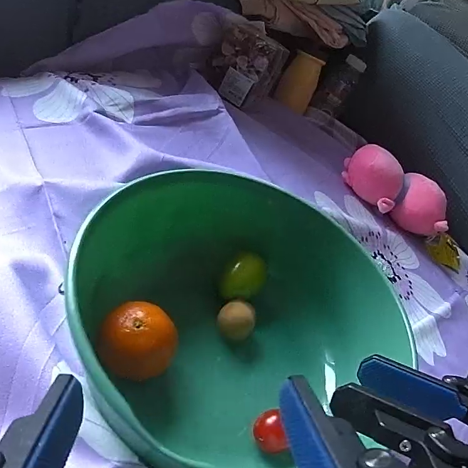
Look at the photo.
**Question:** If the image were mirrored left-to-right, which side would the pink plush toy be on relative to the small pale fruit at column 235, row 320, right or left?
**Answer:** left

**Question:** Which vertical rule-of-thirds line is the pink plush toy farther from: left or right?
**Answer:** left

**Question:** Rotate this image 180 degrees: would the pink plush toy then appear higher than the small pale fruit at column 235, row 320?
**Answer:** no

**Question:** Should I tell someone to clear more table space for the pink plush toy than for the small pale fruit at column 235, row 320?
**Answer:** yes

**Question:** Should the robot plan a narrower path for the pink plush toy than for the small pale fruit at column 235, row 320?
**Answer:** no

